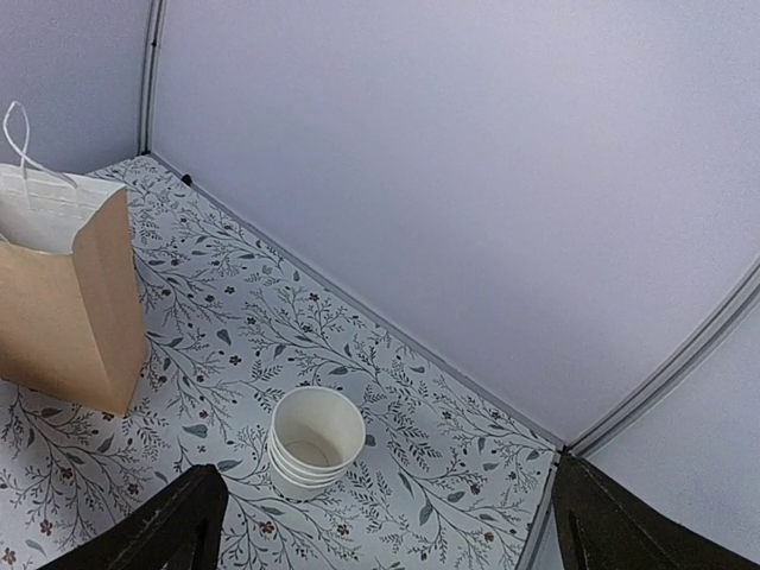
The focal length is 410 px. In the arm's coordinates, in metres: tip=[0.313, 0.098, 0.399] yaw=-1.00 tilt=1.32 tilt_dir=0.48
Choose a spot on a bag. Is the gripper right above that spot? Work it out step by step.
Bag: pixel (73, 329)
Spot straight below the gripper: below the picture
Offset right in the picture ~ -0.238 m
Offset up in the picture ~ 0.171 m
Picture right, in the arm's axes = (cos(yaw), sin(yaw)) = (cos(-1.00), sin(-1.00)) = (0.540, -0.841)
Picture up, in the arm's axes = (-sin(yaw), cos(yaw)) = (0.841, 0.540)
Move = offset right * picture right + offset up * picture up = -0.238 * (0.540, -0.841) + 0.171 * (0.841, 0.540) = (0.015, 0.292) m
Goal = tip + move = (0.313, 0.098) + (0.015, 0.292) = (0.328, 0.390) m
Length of the move = sqrt(0.015**2 + 0.292**2) = 0.292 m
Lined up (within 0.02 m)? 0.292 >= 0.02, so no
